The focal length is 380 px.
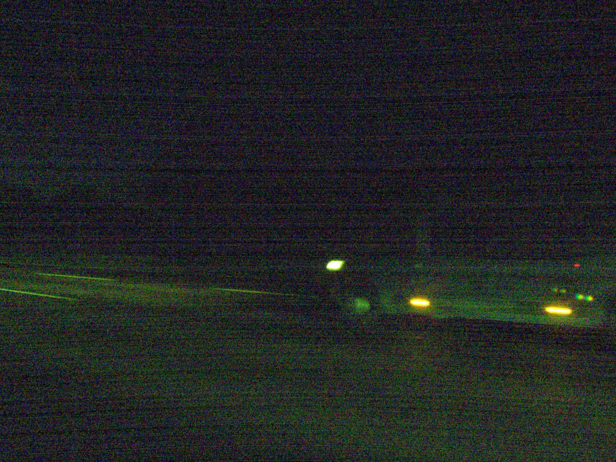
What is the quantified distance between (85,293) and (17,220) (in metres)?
32.8

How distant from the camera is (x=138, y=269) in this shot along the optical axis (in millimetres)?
20744

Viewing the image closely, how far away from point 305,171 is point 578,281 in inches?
564

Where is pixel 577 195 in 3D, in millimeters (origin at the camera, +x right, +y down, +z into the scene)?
(3813, -482, 5563)

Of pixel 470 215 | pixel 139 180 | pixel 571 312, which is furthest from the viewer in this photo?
pixel 139 180

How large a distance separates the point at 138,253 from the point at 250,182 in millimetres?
11561

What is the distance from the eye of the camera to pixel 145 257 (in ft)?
72.7

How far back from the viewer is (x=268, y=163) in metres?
22.2

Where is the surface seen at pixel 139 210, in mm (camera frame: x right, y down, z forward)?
(-10690, -1293, 23514)

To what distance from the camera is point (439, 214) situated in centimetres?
649

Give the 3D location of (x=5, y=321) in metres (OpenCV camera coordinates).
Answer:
(-5.78, 1.66, 6.91)

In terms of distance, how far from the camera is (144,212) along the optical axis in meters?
24.6

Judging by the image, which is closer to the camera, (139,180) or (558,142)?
(558,142)

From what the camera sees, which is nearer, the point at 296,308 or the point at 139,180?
the point at 296,308

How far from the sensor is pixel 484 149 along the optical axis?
17432 millimetres

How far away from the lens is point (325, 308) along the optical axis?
882cm

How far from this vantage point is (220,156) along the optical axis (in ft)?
74.3

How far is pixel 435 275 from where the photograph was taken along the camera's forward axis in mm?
6381

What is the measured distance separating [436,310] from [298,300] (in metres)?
4.53

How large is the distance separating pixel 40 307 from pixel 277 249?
13.0 meters

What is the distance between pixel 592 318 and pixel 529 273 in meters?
0.92

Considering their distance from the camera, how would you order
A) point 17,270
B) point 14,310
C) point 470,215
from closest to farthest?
point 470,215 < point 14,310 < point 17,270

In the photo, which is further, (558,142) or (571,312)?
(558,142)
